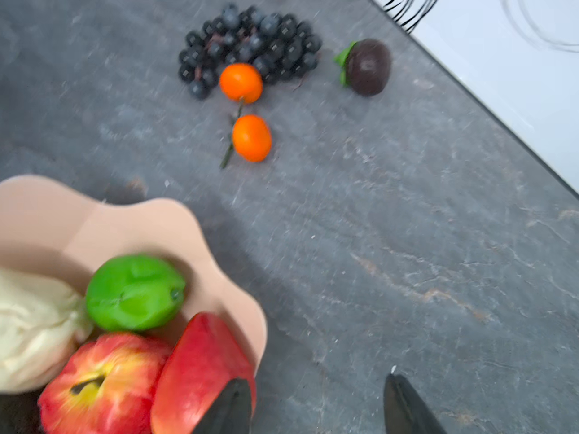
Moving the dark-brown round plastic fruit at (368, 59) toward the green lime: up or down, as seen in the picture? Down
To back off from the green lime, should the gripper slide right or left? Right
If the robot moves its gripper to the right, does the gripper move away from the dark-brown round plastic fruit at (368, 59)? No
Can you tell whether the dark-brown round plastic fruit at (368, 59) is farther from the camera or closer to it than the green lime? Farther
